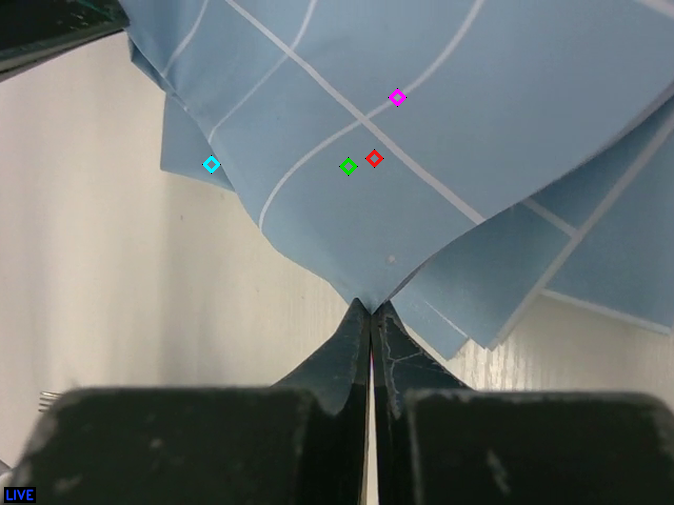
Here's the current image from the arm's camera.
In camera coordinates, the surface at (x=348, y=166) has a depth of 19 centimeters.
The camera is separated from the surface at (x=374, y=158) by 19 centimeters.
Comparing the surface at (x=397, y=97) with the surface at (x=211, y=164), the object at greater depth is the surface at (x=211, y=164).
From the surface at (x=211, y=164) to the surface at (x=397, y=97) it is 13 centimeters.
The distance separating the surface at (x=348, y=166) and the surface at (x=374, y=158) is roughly 1 centimeter.
